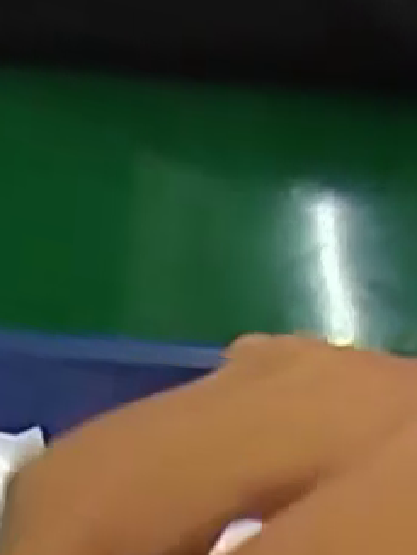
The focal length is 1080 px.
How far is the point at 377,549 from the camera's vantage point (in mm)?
136

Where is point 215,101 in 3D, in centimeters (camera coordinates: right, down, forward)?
(0.3, -7.7, 47.1)

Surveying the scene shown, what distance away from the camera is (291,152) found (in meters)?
0.49

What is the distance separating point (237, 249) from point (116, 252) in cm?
6.4

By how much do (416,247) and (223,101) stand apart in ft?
0.41

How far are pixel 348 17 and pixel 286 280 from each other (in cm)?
17.3

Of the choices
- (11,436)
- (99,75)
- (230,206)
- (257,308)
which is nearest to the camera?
(11,436)

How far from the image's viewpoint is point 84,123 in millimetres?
491

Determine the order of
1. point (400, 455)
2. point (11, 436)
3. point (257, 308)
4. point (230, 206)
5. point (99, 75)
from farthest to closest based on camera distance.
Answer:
point (257, 308) > point (230, 206) > point (99, 75) > point (11, 436) > point (400, 455)

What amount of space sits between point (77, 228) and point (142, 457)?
413 millimetres

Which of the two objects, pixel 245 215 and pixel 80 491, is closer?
pixel 80 491

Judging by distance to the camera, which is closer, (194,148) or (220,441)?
(220,441)

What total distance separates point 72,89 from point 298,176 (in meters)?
0.11

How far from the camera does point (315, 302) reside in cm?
57.3

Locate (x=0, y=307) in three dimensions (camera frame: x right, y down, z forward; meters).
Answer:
(-0.117, 0.017, 0.610)

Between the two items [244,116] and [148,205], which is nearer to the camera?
[244,116]

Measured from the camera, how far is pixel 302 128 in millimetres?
475

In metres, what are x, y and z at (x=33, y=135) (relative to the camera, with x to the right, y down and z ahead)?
(-0.081, -0.066, 0.502)

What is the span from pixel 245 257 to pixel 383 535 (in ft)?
1.37

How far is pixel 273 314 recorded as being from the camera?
583mm

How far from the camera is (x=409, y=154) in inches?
18.79

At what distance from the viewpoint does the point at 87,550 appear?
147mm

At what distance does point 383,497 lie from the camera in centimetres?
14.0
